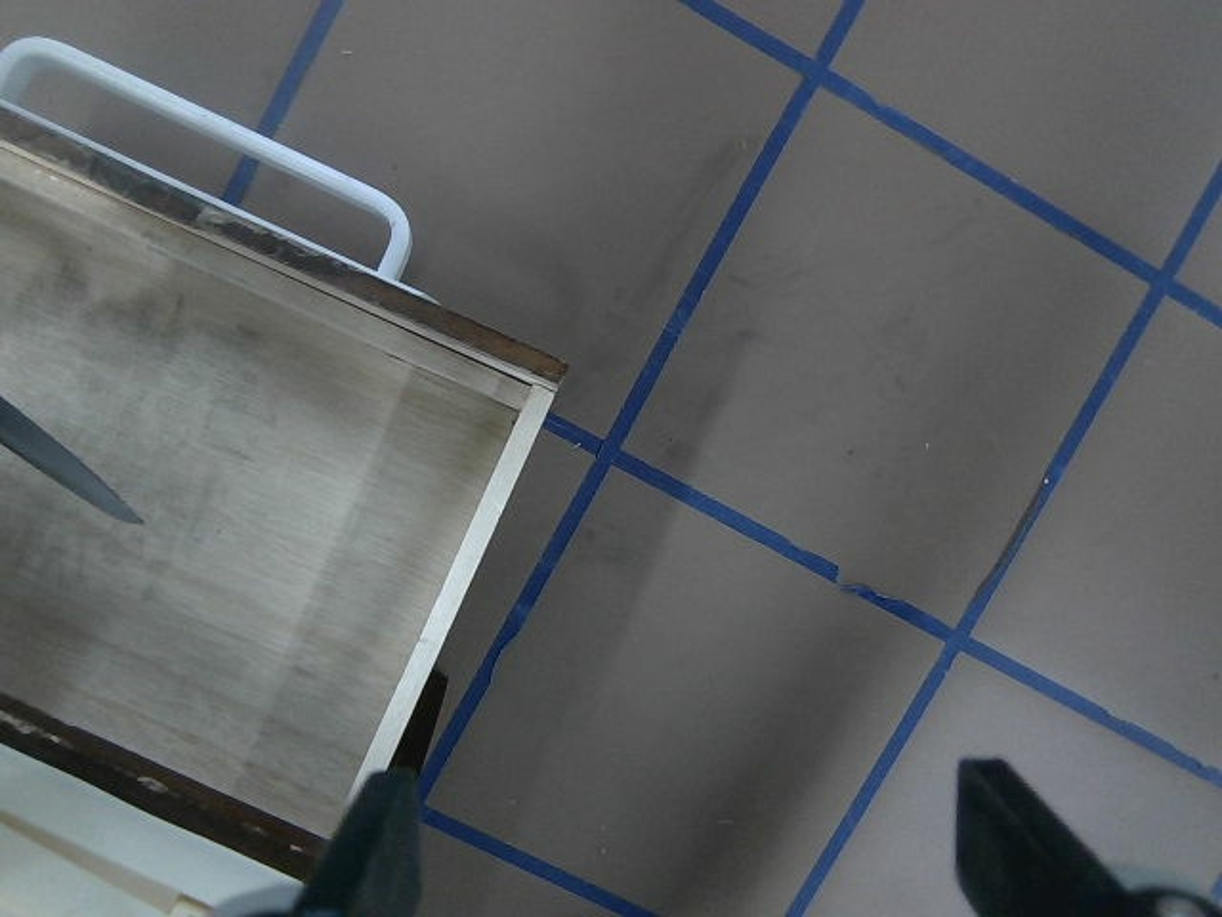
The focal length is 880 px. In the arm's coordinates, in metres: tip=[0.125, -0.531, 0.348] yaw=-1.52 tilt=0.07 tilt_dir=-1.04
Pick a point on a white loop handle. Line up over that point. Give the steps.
White loop handle: at (31, 56)
Spot straight below the gripper: (602, 522)
Gap right in the picture ≈ -0.221 m
Gap up in the picture ≈ 0.202 m
Picture right, in the arm's axes = (cos(yaw), sin(yaw)) = (cos(-1.52), sin(-1.52)) = (0.051, -0.999)
Picture up, in the arm's axes = (-sin(yaw), cos(yaw)) = (0.999, 0.051)
Move = gap right × picture right + gap up × picture up = -0.221 × (0.051, -0.999) + 0.202 × (0.999, 0.051) = (0.191, 0.231) m
New position = tip + move = (0.125, -0.531) + (0.191, 0.231) = (0.316, -0.300) m
Distance to move = √(0.191² + 0.231²) = 0.300 m
Lined up already (within 0.02 m)? 0.300 ≥ 0.02, so no
